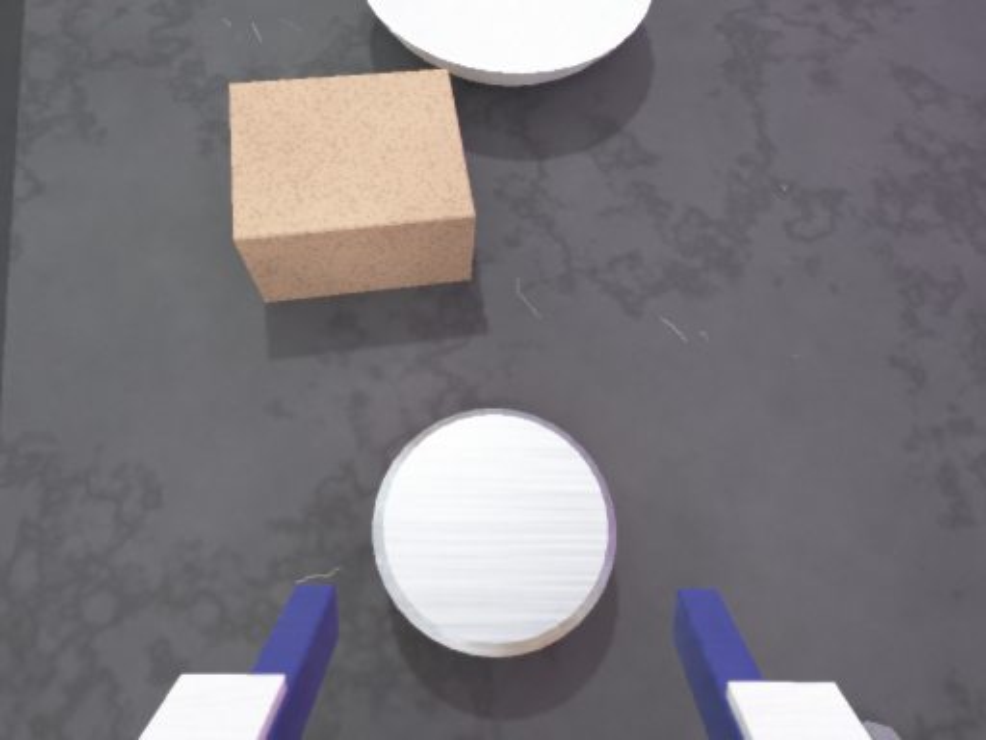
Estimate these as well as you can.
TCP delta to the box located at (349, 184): 62 millimeters to the left, 107 millimeters up and 119 millimeters forward
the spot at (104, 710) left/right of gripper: left
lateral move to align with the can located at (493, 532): 4 millimeters to the left
